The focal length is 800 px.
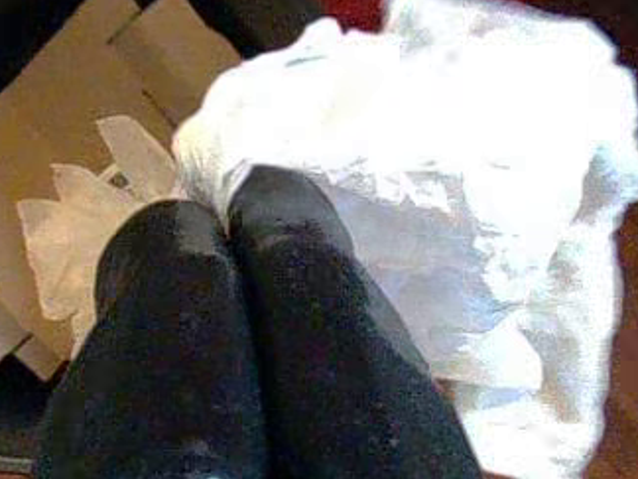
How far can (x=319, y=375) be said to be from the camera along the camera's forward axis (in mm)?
58

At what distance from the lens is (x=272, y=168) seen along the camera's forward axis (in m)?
0.09

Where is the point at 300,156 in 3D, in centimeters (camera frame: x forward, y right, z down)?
(9.7, -0.3, -1.0)

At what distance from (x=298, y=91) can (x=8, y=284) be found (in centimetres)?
43.1

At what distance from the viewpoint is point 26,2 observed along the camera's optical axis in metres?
0.46

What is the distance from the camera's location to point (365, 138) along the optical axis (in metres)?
0.10

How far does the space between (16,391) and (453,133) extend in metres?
0.40

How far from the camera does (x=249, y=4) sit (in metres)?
0.43

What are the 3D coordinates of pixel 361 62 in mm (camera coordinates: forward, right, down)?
(110, 5, -23)

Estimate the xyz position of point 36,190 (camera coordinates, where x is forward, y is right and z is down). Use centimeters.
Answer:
(50.4, -18.6, -3.3)

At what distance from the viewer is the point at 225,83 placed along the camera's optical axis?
10.6cm

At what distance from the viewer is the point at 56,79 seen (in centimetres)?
48.7

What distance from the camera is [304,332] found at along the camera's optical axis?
2.39 inches

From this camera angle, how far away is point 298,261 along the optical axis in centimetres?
6.8

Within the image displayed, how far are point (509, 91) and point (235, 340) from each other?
2.68 inches

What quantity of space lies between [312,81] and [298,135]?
0.035ft

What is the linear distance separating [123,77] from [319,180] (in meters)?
0.40
